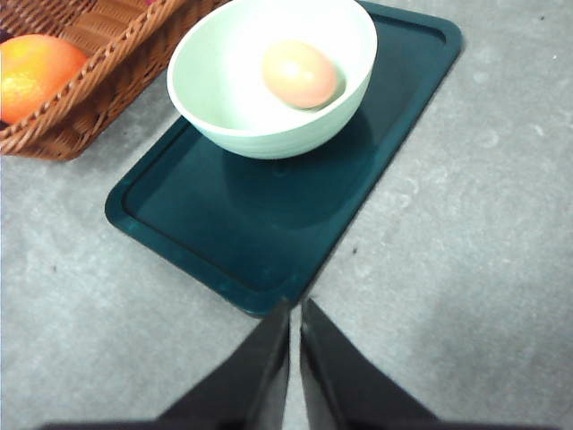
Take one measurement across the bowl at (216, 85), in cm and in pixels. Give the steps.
True size ≈ 12.3 cm
Edge pixels: (167, 79), (369, 79)
Size in the image = 369 - 167 = 202 px
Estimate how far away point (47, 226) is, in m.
0.298
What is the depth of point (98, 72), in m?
0.280
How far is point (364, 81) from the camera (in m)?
0.236
